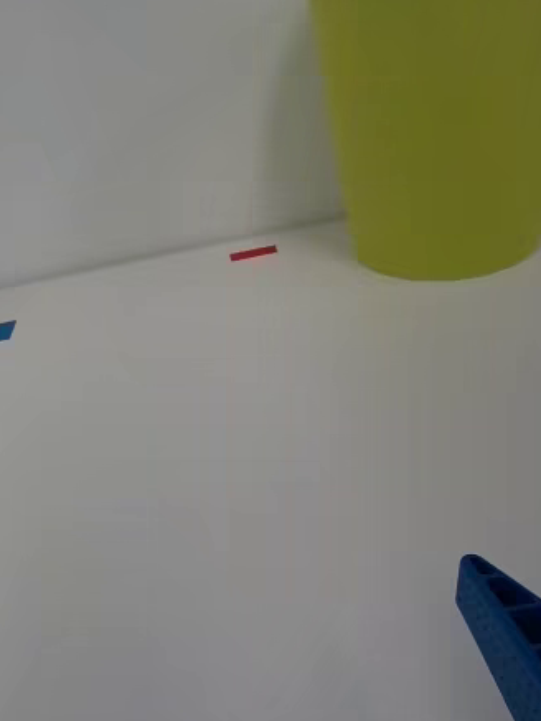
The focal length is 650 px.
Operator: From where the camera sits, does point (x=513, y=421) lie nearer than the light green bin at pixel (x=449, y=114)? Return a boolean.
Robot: true
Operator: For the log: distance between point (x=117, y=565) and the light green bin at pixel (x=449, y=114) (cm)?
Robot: 36.4
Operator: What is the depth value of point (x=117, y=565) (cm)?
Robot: 32.8
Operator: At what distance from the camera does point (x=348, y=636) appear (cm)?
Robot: 27.8
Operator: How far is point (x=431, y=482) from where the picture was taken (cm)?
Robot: 34.8
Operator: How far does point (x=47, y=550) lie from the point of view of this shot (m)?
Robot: 0.344
